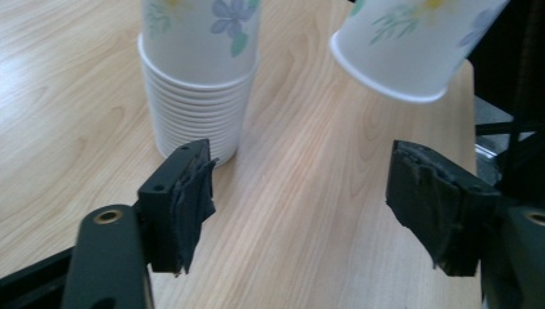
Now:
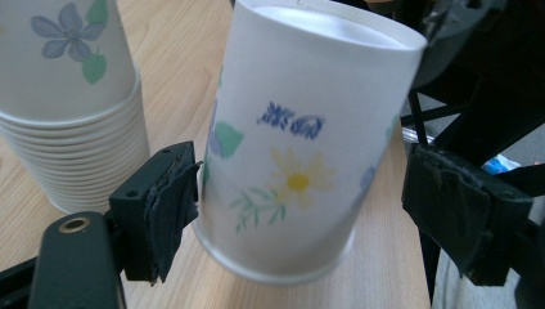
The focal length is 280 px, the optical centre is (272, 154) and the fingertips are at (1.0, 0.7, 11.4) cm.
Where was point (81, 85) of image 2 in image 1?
[225, 57]
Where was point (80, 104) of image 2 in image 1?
[219, 73]
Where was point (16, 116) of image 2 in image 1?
[167, 74]
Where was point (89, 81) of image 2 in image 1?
[231, 55]
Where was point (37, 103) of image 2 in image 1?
[190, 67]
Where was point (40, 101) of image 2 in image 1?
[193, 65]
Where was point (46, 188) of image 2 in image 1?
[164, 137]
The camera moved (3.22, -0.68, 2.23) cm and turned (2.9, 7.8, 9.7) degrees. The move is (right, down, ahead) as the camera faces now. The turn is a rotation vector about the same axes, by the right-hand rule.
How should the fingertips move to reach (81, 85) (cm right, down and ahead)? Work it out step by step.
In image 1: (225, 57)
Lens distortion: small
Without the rotation = (225, 57) rotated by (-2.9, -7.8, -9.7) degrees = (171, 82)
Shift in x = 171 - 81 = 90 px
Pixels from centre = 171 - 272 = -101 px
Depth = (focal length * move right - pixels from centre * move ahead) / shift = (280 * 3.22 - (-101) * 2.23) / 90 = (901.6 - (-225.23)) / 90 = 1126.83 / 90 = 12.5 cm
Right of the camera = (x - centre x) * depth / focal length = (81 - 272) * 12.5 / 280 = -8.5 cm
Down from the camera = (y - centre y) * depth / focal length = (85 - 154) * 12.5 / 280 = -3.1 cm
Offset = (right, down, depth) - fingertips = (-8.5, -3.1, 12.5) - (1.0, 0.7, 11.4) = (-9.5, -3.8, 1.1) cm
Would closing now pinch that exact spot? no
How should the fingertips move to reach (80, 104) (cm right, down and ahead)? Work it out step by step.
In image 1: (219, 73)
Lens distortion: small
Without the rotation = (219, 73) rotated by (-2.9, -7.8, -9.7) degrees = (167, 99)
Shift in x = 167 - 80 = 87 px
Pixels from centre = 167 - 272 = -105 px
Depth = (focal length * move right - pixels from centre * move ahead) / shift = (280 * 3.22 - (-105) * 2.23) / 87 = (901.6 - (-234.15)) / 87 = 1135.75 / 87 = 13.1 cm
Right of the camera = (x - centre x) * depth / focal length = (80 - 272) * 13.1 / 280 = -9.0 cm
Down from the camera = (y - centre y) * depth / focal length = (104 - 154) * 13.1 / 280 = -2.3 cm
Offset = (right, down, depth) - fingertips = (-9.0, -2.3, 13.1) - (1.0, 0.7, 11.4) = (-10.0, -3.0, 1.7) cm
Would closing now pinch that exact spot? no
